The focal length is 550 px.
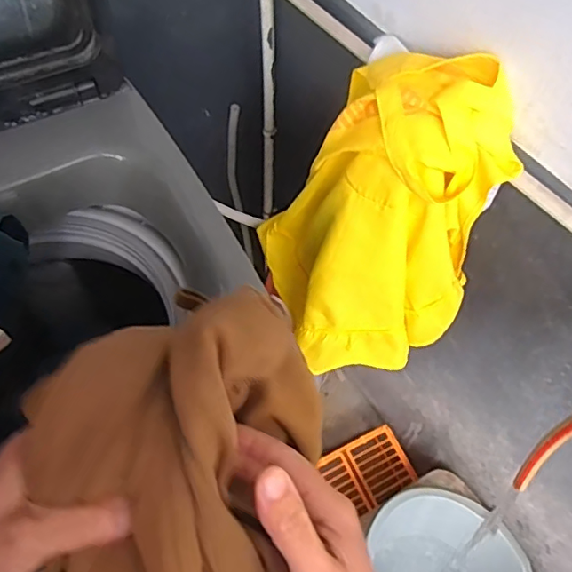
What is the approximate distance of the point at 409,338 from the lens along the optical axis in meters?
0.832

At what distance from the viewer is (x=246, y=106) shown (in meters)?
1.224

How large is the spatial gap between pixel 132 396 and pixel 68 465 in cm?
4.4

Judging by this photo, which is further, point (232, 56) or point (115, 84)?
point (232, 56)

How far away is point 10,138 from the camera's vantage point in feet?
2.333

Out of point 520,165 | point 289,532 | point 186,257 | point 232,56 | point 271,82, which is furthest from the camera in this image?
point 232,56

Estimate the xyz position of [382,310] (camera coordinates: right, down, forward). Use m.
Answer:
(0.138, 0.035, 0.781)

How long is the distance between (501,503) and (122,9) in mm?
1143

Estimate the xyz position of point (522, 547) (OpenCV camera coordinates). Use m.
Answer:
(0.463, 0.511, 1.067)

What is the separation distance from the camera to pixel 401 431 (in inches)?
52.20

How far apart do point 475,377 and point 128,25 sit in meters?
0.875

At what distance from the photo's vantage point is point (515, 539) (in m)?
1.073

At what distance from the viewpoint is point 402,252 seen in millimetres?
720

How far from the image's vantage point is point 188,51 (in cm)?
107.9

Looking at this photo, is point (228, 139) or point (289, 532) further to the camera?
point (228, 139)

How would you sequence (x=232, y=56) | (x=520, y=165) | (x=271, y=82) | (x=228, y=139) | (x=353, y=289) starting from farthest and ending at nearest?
(x=228, y=139) > (x=232, y=56) > (x=271, y=82) > (x=353, y=289) > (x=520, y=165)

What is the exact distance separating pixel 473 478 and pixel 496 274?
540mm

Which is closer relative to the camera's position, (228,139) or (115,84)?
(115,84)

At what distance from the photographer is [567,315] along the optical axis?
702mm

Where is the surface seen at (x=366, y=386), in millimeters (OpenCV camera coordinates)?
(216, 271, 1464)

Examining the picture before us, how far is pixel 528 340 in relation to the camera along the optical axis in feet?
2.585

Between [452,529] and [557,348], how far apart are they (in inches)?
21.91

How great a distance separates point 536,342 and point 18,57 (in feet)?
2.581
